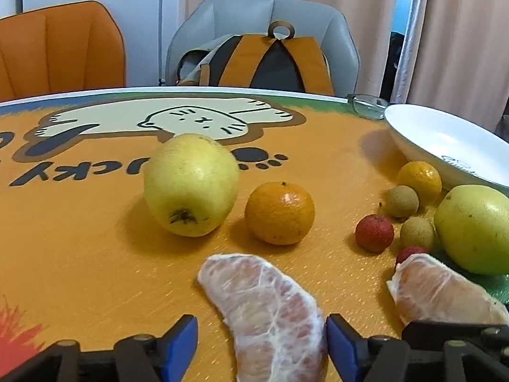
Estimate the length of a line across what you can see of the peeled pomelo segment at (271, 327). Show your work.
Real size ≈ 4.1 cm
Edges: (234, 342), (319, 310)
Size in pixels = √((319 − 234)² + (342 − 310)²) = 91 px
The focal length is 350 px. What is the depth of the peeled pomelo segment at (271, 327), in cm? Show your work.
Depth = focal length × real size ÷ size in pixels = 350 × 4.1 ÷ 91 = 15.8 cm
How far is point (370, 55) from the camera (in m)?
1.438
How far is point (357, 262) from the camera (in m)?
0.222
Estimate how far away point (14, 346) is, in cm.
14.3
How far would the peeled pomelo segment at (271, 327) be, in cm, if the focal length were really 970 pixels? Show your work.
Depth = focal length × real size ÷ size in pixels = 970 × 4.1 ÷ 91 = 43.7 cm
